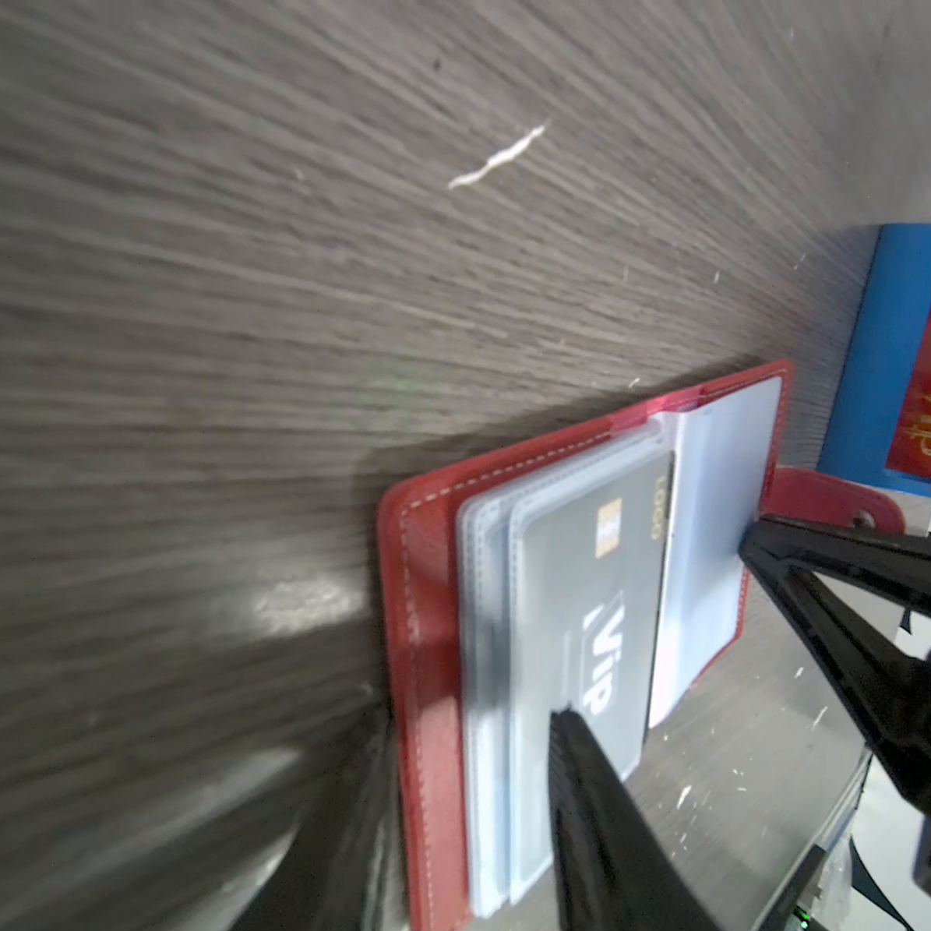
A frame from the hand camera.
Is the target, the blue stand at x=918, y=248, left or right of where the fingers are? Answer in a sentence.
The lateral correction needed for the blue stand at x=918, y=248 is to the right.
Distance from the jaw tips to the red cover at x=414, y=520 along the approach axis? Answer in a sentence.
The approach depth from the fingertips to the red cover at x=414, y=520 is about 0.7 cm.
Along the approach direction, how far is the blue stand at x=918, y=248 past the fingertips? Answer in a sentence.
Projected onto the approach axis, the distance from the fingertips to the blue stand at x=918, y=248 comes to 16.5 cm.
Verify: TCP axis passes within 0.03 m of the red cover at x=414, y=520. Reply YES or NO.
NO
